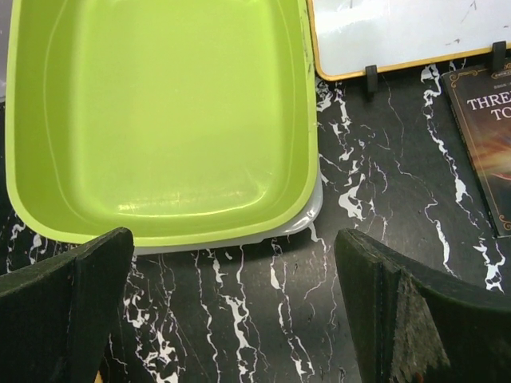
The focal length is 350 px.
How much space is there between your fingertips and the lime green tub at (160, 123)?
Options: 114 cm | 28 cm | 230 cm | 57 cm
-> 28 cm
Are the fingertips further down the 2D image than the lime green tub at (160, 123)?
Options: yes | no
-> yes
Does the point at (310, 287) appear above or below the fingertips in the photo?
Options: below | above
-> below
